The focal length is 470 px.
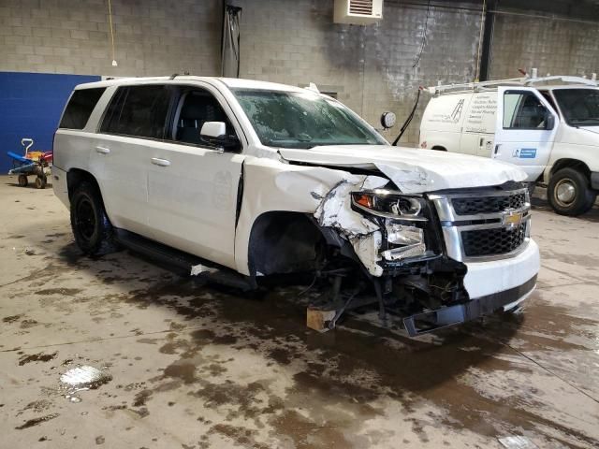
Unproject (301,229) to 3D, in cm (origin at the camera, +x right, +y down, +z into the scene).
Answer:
(2, 4, 362)

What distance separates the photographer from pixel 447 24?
544 inches

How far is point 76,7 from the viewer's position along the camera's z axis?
11.1 m

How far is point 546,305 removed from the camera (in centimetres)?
423

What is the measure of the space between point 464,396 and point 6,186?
34.2 ft

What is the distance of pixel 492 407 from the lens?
2.65 m

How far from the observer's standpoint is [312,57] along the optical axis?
12914mm

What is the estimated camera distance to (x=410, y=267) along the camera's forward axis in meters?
2.79

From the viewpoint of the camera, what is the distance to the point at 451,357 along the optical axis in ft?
10.5

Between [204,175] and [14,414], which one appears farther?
[204,175]

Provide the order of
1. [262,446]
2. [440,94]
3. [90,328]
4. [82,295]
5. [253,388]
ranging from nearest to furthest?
[262,446] → [253,388] → [90,328] → [82,295] → [440,94]

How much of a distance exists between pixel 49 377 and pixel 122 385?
0.48 metres

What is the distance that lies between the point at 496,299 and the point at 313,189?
1348 millimetres

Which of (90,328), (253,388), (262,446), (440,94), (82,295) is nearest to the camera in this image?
(262,446)

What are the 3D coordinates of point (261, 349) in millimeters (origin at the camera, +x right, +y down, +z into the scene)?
(-263, 866, 3262)

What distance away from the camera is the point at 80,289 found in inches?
170

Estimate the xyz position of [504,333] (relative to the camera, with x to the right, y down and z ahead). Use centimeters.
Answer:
(158, 84, 362)

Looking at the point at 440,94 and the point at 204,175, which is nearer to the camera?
the point at 204,175

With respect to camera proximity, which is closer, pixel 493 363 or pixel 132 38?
pixel 493 363

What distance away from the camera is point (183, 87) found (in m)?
4.18

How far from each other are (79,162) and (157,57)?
7632 millimetres

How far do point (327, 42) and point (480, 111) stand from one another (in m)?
5.80

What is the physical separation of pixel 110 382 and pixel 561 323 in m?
3.44
